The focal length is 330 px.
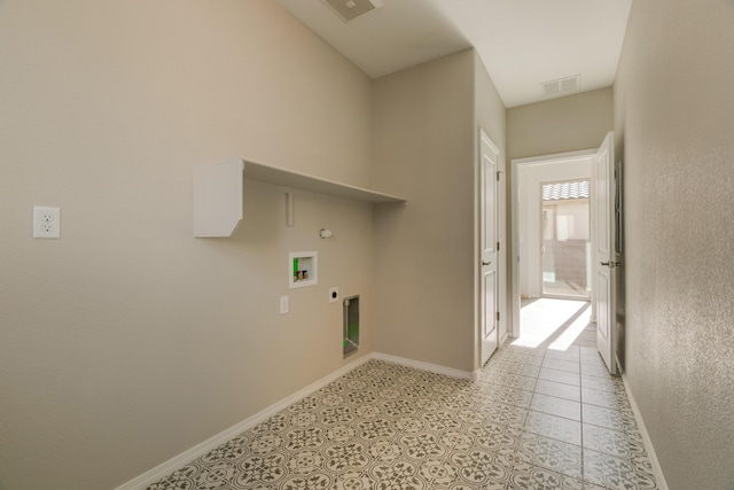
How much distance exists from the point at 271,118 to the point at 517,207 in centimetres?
301

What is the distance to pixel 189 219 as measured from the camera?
1.75m

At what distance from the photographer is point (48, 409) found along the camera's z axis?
1.31 metres

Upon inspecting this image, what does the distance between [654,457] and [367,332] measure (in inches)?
83.6

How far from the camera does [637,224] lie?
2168 millimetres

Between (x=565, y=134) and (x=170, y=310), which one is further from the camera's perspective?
(x=565, y=134)

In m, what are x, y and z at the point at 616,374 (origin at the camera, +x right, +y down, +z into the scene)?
(2.15, 1.12, 2.86)

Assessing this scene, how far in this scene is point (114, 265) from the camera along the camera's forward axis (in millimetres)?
1479

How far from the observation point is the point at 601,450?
183 centimetres

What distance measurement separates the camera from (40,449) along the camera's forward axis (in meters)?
1.29

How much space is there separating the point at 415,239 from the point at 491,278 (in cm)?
91

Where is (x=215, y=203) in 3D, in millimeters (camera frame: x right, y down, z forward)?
(-776, -211, 1692)

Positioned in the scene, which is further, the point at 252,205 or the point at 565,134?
the point at 565,134

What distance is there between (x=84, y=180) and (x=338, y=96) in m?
2.03

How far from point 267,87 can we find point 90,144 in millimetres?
1137

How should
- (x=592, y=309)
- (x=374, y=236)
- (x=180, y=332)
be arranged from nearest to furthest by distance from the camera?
(x=180, y=332)
(x=374, y=236)
(x=592, y=309)

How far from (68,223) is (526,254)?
715 centimetres

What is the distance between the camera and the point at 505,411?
2.26 m

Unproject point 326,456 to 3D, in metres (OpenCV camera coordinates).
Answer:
(-0.22, 1.14, 1.80)

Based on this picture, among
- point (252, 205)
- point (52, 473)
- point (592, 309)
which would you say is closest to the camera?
point (52, 473)

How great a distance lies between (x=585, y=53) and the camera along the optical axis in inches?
114

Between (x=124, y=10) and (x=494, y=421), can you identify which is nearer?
(x=124, y=10)

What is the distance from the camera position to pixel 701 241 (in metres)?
1.11
